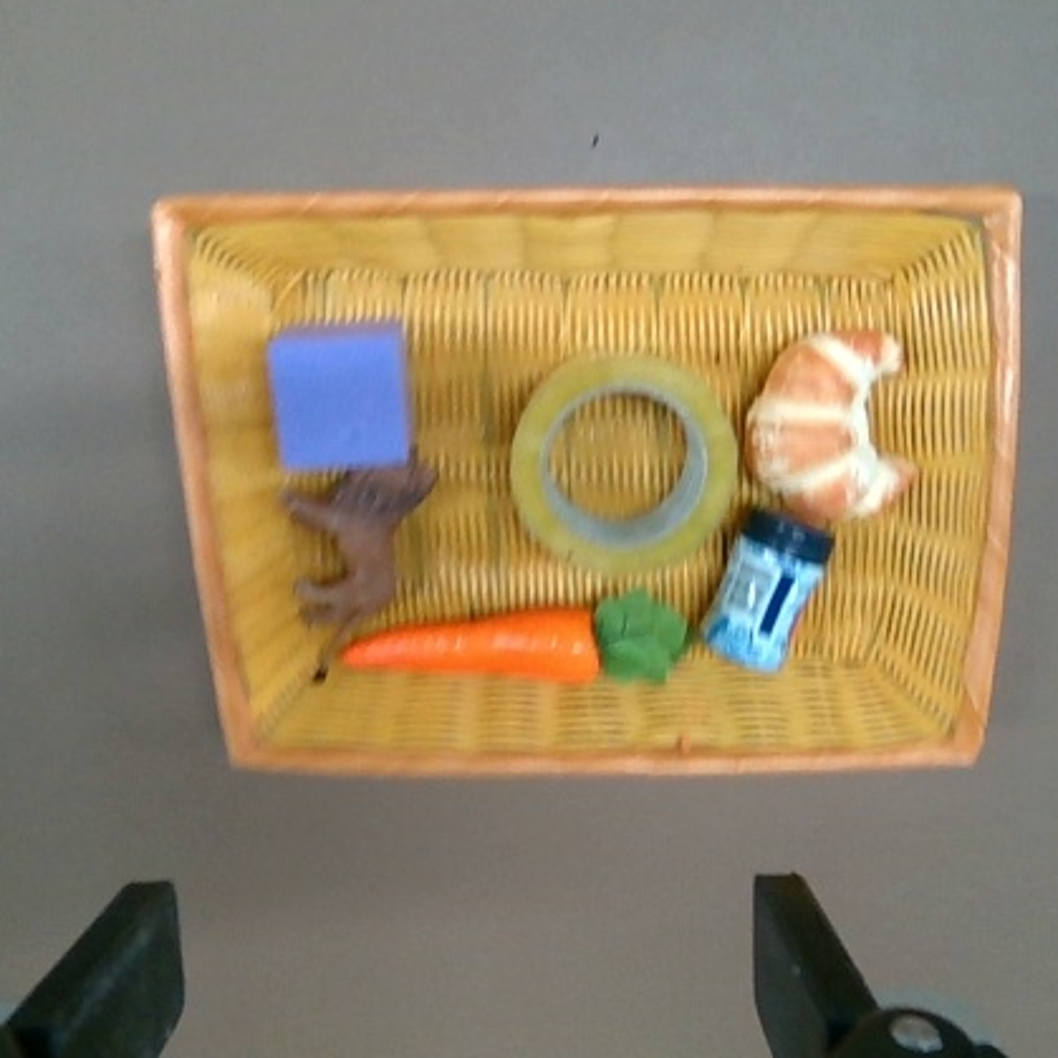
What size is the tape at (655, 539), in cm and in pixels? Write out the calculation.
True size ≈ 11.1 cm
Edges: (511, 464), (738, 464)
Size in pixels = 738 − 511 = 227 px
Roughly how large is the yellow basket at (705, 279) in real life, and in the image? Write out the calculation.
True size ≈ 39.4 cm
Edges: (185, 481), (1011, 481)
Size in pixels = 1011 − 185 = 826 px
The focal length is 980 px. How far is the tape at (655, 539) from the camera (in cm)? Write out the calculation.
Depth = focal length × true size / size in pixels = 980 × 11.1 / 227 = 47.9 cm
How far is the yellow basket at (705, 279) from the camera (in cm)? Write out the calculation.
Depth = focal length × true size / size in pixels = 980 × 39.4 / 826 = 46.7 cm
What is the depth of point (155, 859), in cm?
59.0
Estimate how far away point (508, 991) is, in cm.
61.0
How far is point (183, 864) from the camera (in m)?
0.591
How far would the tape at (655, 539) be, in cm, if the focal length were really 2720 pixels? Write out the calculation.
Depth = focal length × true size / size in pixels = 2720 × 11.1 / 227 = 133.0 cm
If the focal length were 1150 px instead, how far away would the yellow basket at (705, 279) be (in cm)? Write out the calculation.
Depth = focal length × true size / size in pixels = 1150 × 39.4 / 826 = 54.9 cm
